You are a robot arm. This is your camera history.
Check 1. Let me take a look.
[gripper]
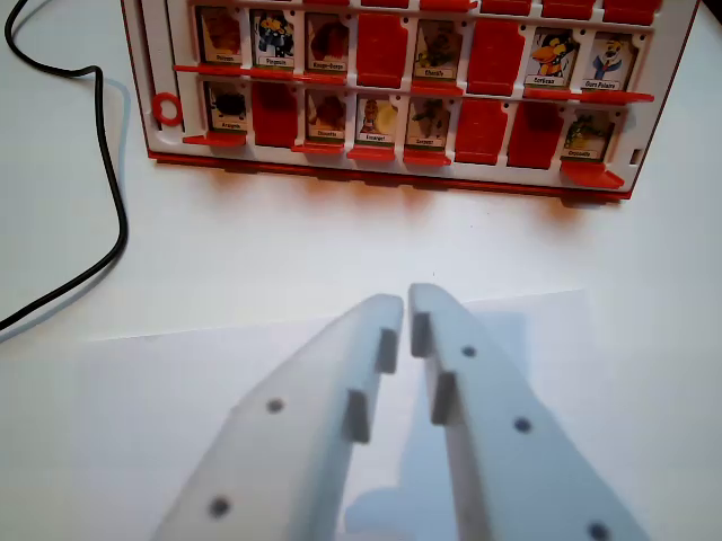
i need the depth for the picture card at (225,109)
about 0.240 m
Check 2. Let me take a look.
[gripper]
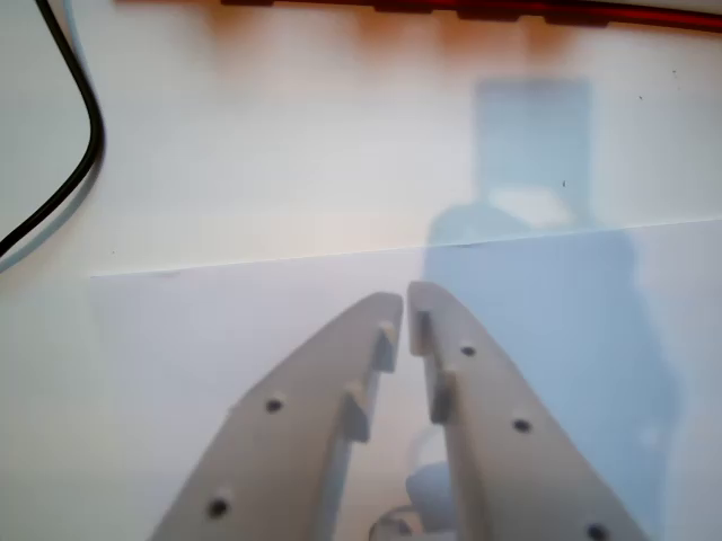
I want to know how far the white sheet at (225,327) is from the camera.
about 0.159 m
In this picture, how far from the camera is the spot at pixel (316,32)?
about 0.162 m
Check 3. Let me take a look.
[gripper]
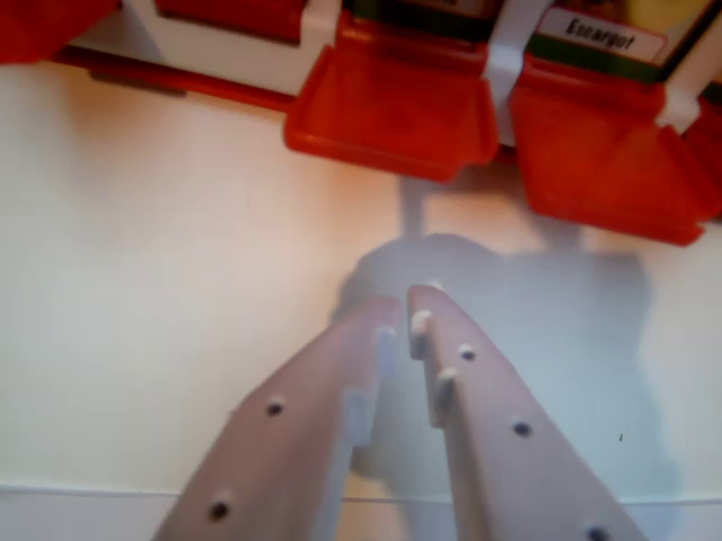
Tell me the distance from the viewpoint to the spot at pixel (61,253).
about 0.090 m
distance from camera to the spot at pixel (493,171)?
about 0.093 m
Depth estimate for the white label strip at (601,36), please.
about 0.066 m
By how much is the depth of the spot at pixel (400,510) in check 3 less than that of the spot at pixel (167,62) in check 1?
0.124 m
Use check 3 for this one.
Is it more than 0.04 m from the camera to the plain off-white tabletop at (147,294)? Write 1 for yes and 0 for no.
1
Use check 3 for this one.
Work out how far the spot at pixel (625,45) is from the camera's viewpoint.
about 0.066 m
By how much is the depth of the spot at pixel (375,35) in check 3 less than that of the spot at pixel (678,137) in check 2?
0.082 m
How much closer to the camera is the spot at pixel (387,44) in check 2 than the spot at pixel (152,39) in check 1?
0.059 m
